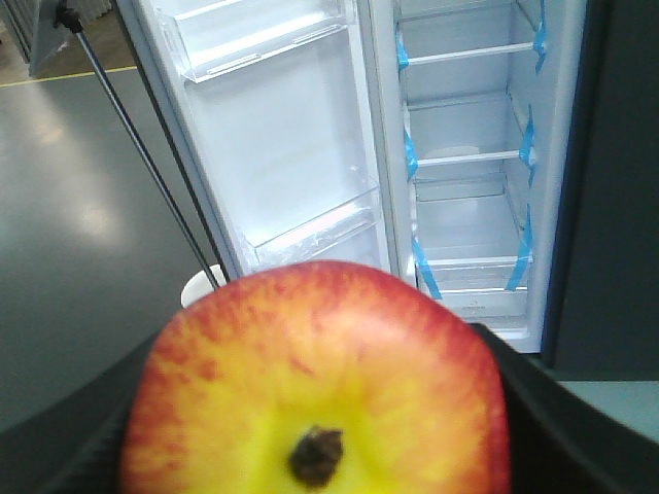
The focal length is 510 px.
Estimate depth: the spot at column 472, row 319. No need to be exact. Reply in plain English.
The distance between the lens and the spot at column 472, row 319 is 137 centimeters.
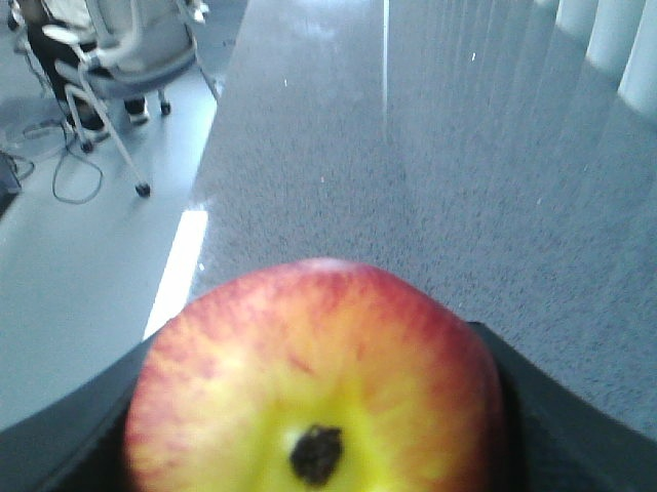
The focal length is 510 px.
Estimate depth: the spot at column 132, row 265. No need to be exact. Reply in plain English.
The distance between the lens and the spot at column 132, row 265 is 181 centimeters.
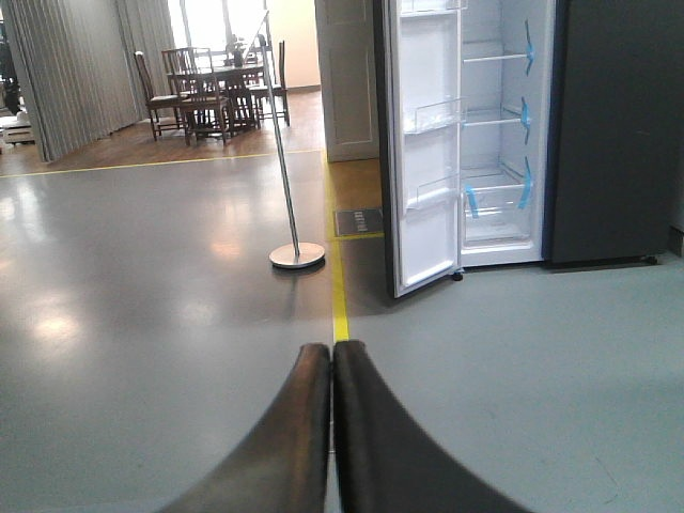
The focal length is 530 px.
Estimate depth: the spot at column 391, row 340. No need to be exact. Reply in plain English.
The distance between the lens and the spot at column 391, row 340 is 179 centimeters.
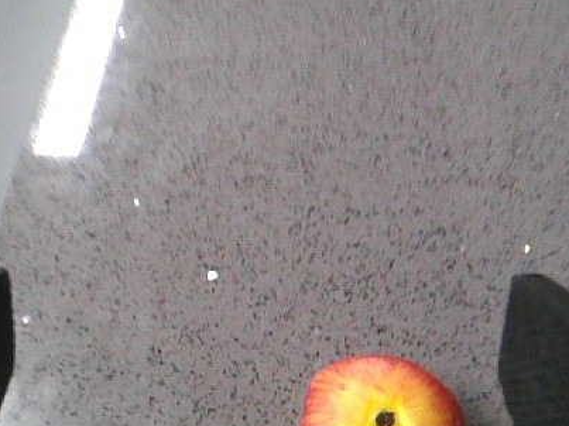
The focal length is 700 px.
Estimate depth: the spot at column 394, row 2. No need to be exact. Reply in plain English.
The distance between the lens and the spot at column 394, row 2 is 49 centimeters.
